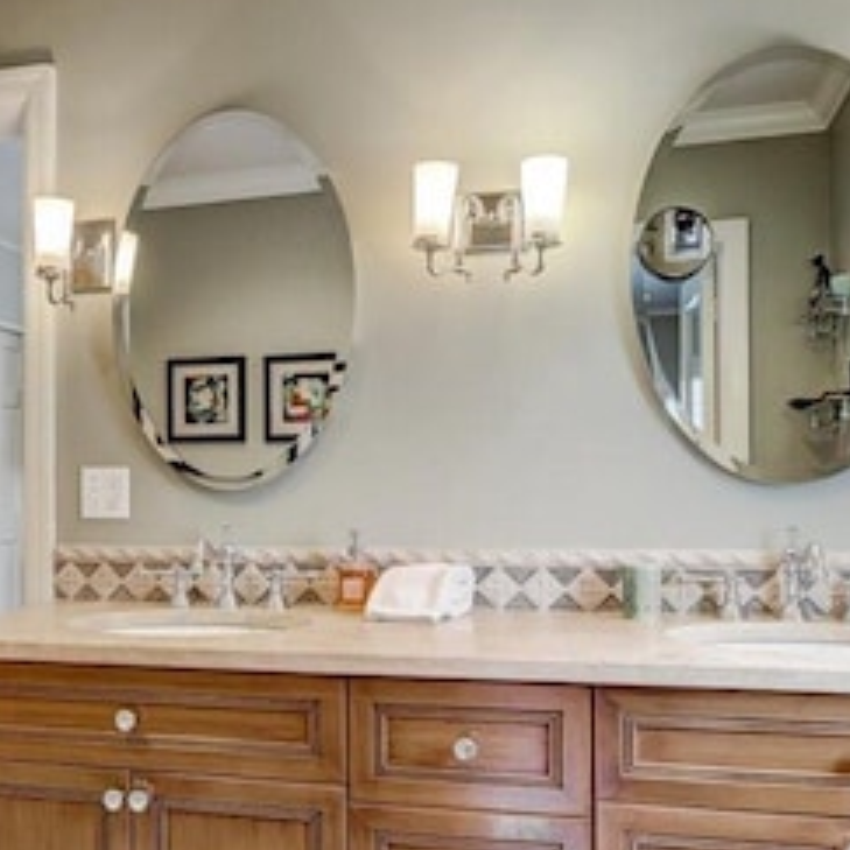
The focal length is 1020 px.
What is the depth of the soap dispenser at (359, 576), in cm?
216.2
